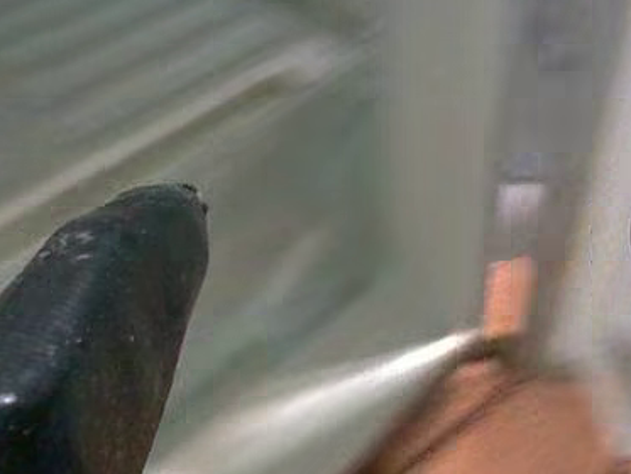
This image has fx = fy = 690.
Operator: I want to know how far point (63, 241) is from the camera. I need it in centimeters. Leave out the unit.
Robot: 7.7
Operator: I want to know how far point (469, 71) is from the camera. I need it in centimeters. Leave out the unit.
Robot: 36.4
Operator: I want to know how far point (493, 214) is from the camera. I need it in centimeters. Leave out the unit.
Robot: 42.5
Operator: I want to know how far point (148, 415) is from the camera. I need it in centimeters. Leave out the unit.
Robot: 8.3
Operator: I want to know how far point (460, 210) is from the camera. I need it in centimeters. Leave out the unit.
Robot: 44.4
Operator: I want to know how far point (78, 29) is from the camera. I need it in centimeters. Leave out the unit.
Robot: 38.8
